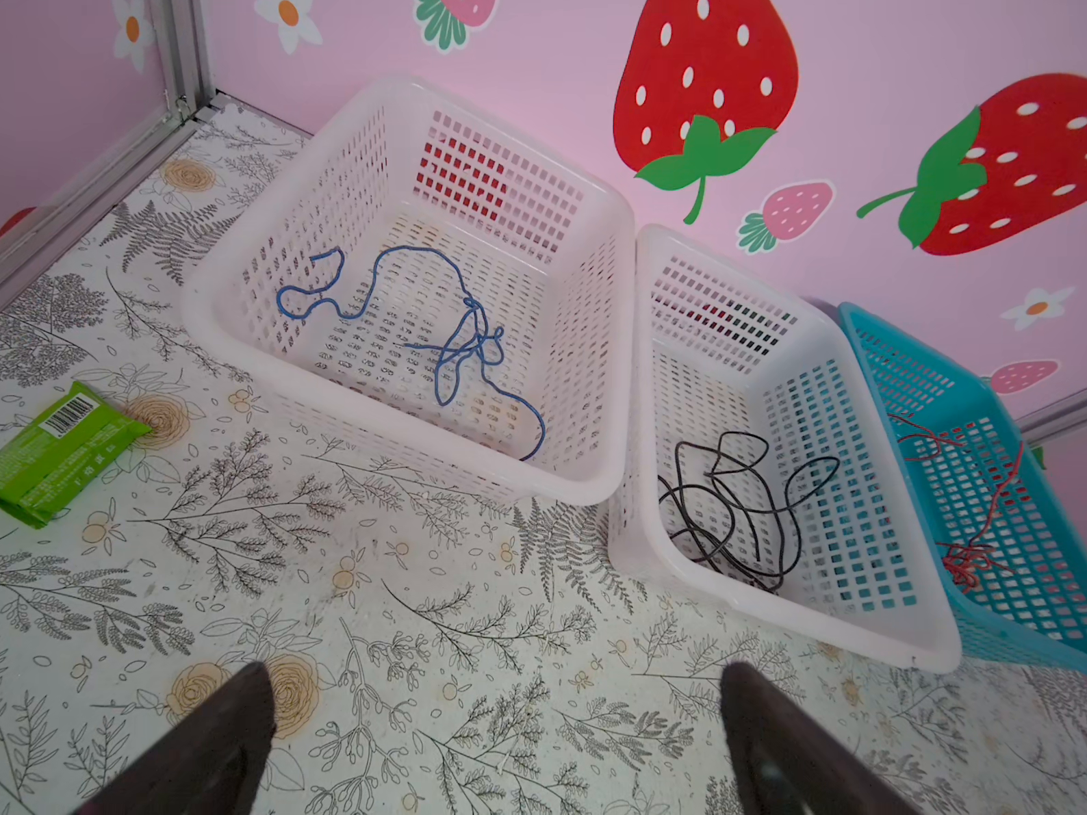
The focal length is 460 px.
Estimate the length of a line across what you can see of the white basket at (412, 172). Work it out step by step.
Real size: about 26.6 cm
Opposite edges: (259, 195), (627, 394)
Size in pixels = sqrt((627 - 259)^2 + (394 - 195)^2) = 418 px
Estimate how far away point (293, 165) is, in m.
0.307
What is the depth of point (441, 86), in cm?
43.7
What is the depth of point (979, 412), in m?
0.585
